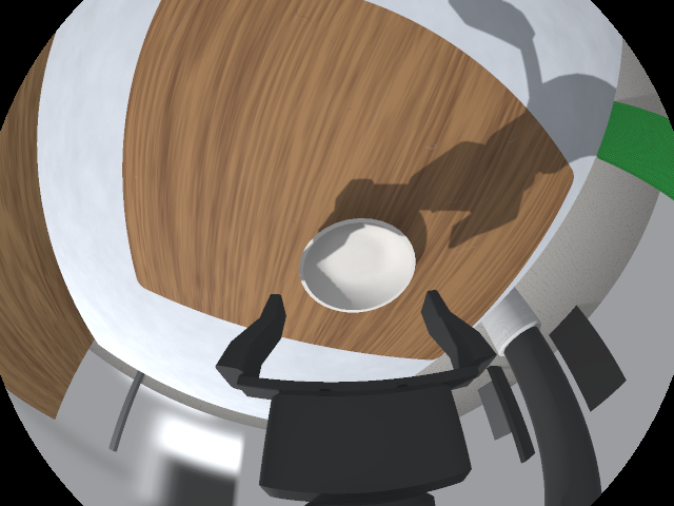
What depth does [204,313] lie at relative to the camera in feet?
0.71

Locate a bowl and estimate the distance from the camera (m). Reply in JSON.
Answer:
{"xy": [357, 265], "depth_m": 0.178}

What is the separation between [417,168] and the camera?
0.14 meters

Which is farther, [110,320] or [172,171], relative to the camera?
[110,320]

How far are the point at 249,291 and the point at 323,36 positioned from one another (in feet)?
0.70

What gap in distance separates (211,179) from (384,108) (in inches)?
5.10

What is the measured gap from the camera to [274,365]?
0.904 ft

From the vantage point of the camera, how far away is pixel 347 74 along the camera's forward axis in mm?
106

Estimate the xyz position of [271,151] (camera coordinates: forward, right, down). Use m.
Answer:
(0.132, -0.043, -0.067)

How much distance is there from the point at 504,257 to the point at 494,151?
0.11 m

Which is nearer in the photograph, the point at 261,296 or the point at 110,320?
the point at 261,296

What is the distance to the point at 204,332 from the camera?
23.7cm

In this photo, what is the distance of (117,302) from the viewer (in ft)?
0.70

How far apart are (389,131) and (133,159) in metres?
0.21

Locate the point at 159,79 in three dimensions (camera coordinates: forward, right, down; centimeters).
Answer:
(9.0, -13.0, -12.7)

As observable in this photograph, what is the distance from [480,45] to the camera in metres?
0.09

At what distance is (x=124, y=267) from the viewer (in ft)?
0.59

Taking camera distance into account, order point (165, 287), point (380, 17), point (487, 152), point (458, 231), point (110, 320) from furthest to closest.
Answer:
point (110, 320) > point (165, 287) > point (458, 231) > point (487, 152) > point (380, 17)
